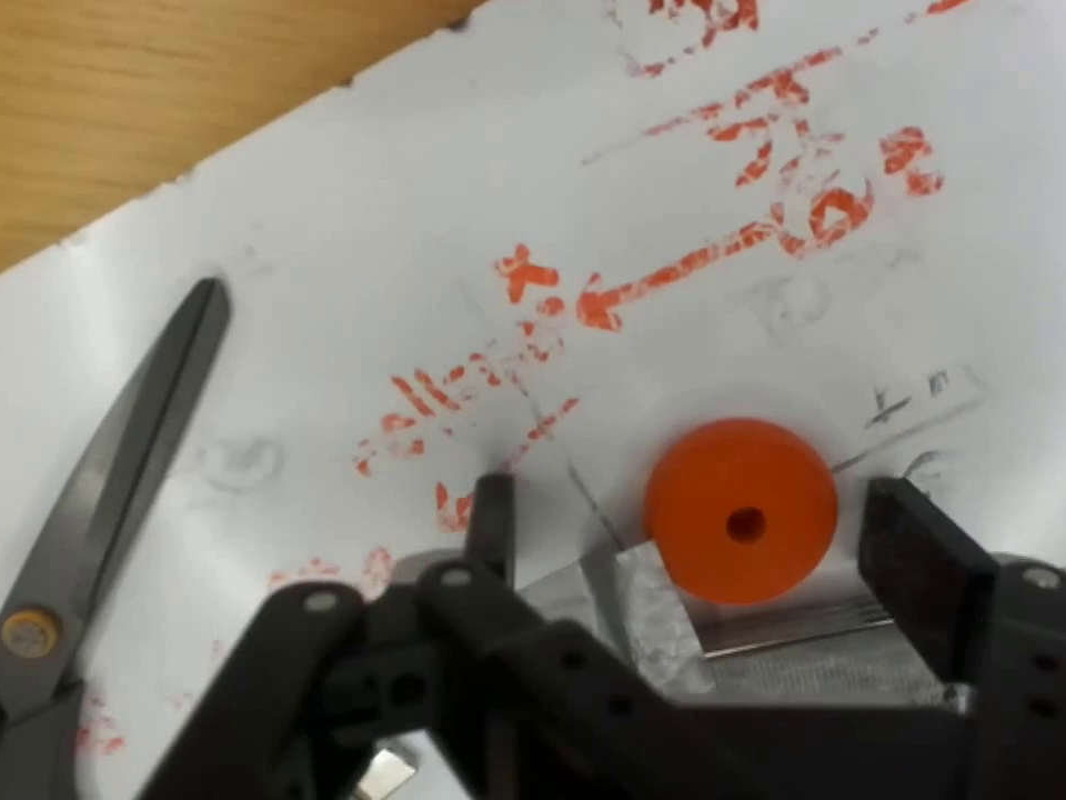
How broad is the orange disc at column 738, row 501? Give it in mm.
35 mm
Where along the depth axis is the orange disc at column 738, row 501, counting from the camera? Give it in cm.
15.4 cm
